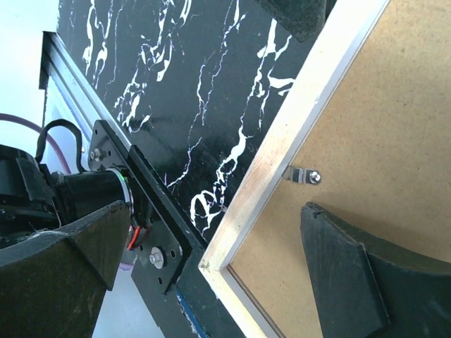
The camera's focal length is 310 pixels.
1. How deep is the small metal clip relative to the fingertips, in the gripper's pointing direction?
About 1.4 cm
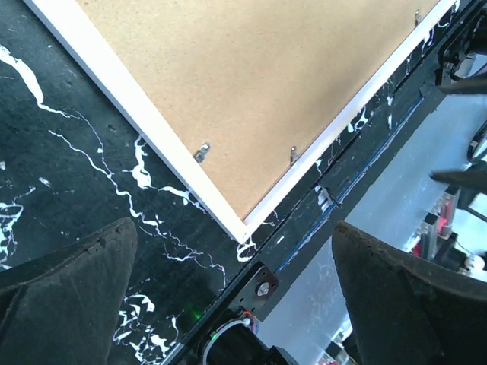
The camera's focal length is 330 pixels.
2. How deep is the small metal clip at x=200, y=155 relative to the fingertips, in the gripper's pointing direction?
About 9.6 cm
